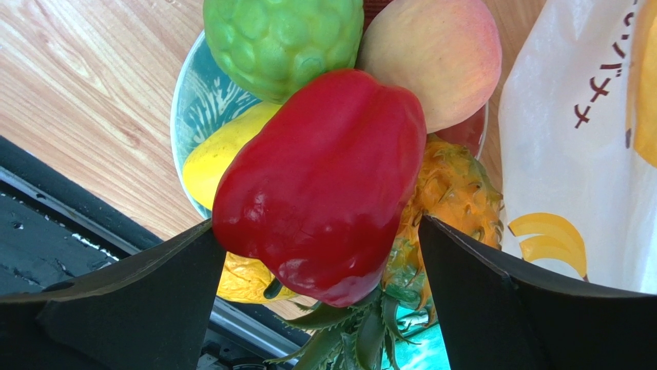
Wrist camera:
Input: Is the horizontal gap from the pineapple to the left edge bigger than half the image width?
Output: yes
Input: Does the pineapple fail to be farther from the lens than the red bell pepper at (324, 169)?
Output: no
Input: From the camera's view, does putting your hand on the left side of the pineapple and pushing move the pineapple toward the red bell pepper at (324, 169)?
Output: no
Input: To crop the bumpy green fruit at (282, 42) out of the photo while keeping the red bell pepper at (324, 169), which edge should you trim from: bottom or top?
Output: top
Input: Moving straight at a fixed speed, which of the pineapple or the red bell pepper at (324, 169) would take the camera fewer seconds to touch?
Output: the red bell pepper
